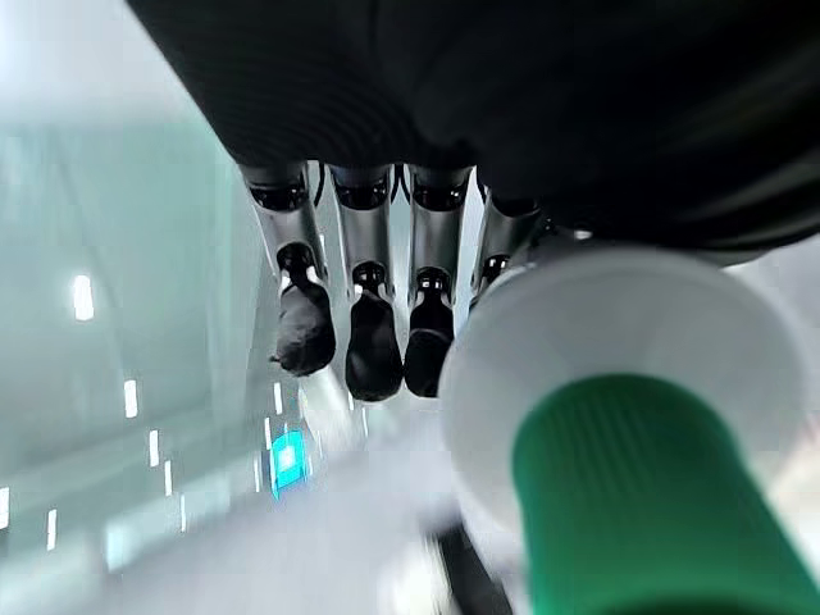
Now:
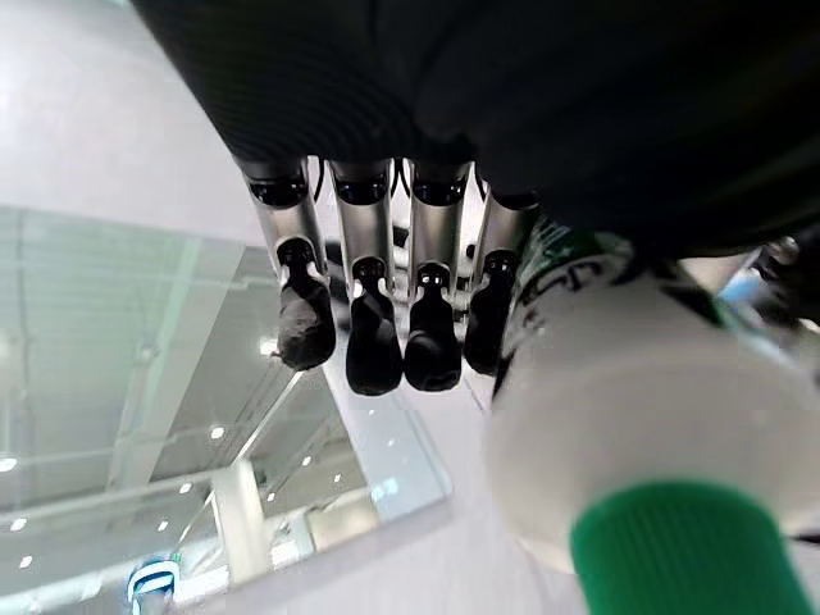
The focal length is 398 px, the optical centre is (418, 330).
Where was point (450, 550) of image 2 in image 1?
hidden
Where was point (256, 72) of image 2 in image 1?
on the gripper
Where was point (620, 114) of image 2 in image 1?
on the gripper
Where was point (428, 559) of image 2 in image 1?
hidden
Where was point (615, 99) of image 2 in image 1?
on the gripper
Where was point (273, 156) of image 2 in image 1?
on the gripper
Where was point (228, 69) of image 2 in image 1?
on the gripper
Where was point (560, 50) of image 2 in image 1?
on the gripper
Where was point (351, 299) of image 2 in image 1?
on the gripper
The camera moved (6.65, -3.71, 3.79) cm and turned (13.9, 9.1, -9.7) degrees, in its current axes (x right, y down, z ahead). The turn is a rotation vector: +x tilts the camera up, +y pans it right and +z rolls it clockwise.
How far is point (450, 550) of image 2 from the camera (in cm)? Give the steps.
Match in image 1: hidden, so can't triangulate
Estimated depth ≈ 60.3 cm
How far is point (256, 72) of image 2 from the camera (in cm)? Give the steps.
Match in image 1: it moves with the camera, so can't triangulate
Estimated depth ≈ 6.5 cm
